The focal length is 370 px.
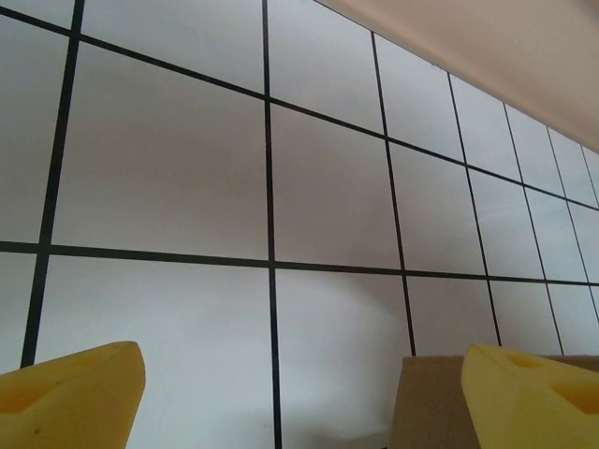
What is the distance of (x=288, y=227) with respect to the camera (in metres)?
0.205

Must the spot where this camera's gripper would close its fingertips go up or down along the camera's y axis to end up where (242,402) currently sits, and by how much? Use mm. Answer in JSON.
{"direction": "down", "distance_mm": 45}

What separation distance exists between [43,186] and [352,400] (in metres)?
0.178

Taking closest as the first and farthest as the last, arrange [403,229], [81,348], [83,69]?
[81,348]
[83,69]
[403,229]

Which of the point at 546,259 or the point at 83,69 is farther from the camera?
the point at 546,259

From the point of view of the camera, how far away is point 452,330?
10.18 inches

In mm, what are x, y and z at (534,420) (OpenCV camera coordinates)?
(43, 35, 66)

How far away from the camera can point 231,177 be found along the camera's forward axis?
194 mm

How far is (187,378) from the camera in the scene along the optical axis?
156mm

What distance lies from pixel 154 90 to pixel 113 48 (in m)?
0.026

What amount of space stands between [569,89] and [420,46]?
0.767 ft

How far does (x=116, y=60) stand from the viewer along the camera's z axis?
176mm

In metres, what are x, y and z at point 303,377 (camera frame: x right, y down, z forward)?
(0.003, 0.076, 0.186)

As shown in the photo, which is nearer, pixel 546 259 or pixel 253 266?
pixel 253 266

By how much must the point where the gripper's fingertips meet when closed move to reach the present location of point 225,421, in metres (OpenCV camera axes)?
(-0.033, 0.051, 0.066)

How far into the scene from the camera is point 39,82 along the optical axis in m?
0.155

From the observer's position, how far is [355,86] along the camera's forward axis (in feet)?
0.887

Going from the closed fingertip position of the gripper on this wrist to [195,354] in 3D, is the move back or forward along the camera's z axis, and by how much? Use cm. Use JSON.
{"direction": "forward", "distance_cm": 6.7}

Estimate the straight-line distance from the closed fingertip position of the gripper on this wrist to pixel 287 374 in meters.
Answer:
0.097

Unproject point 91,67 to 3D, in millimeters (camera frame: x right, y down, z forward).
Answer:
(-95, -73, 168)

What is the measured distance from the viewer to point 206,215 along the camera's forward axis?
0.180 metres

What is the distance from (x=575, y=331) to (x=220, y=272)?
0.368 meters

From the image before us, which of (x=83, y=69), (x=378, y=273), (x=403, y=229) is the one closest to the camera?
(x=83, y=69)

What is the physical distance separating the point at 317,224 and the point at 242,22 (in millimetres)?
133

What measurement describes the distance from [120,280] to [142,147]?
0.062 meters

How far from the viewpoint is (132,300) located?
0.153m

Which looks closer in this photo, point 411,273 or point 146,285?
point 146,285
